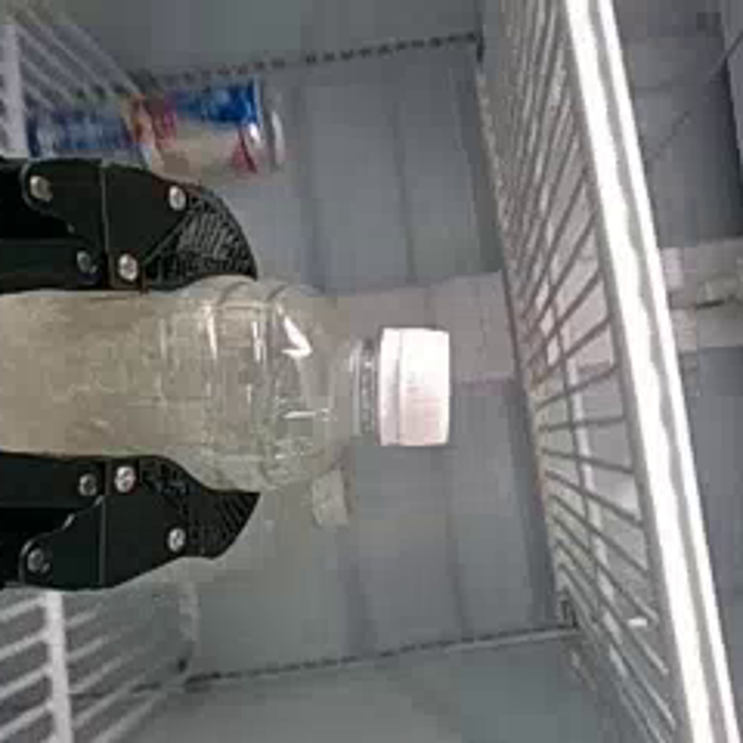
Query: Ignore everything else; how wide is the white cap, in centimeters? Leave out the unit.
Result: 1.7
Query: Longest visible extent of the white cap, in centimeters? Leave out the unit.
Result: 2.8
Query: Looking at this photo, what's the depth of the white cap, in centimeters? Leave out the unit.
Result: 15.9
